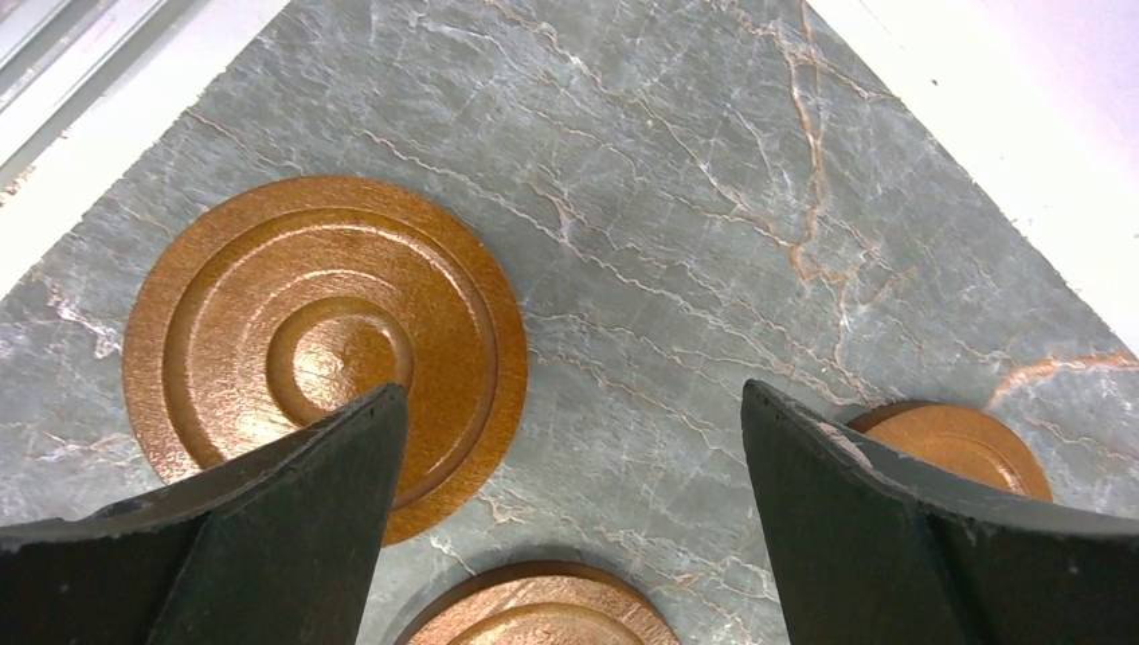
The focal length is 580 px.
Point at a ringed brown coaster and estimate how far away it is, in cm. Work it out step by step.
Position in the image: (325, 292)
Endpoints: (140, 294), (523, 403)
Size in the image = √((523 - 140)² + (403 - 294)²) = 398 px
Physical size ≈ 10.8 cm
Depth = focal length × physical size / size in the image = 580 × 10.8 / 398 = 15.7 cm
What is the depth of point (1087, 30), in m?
0.226
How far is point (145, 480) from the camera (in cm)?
16.7
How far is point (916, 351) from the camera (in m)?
0.219
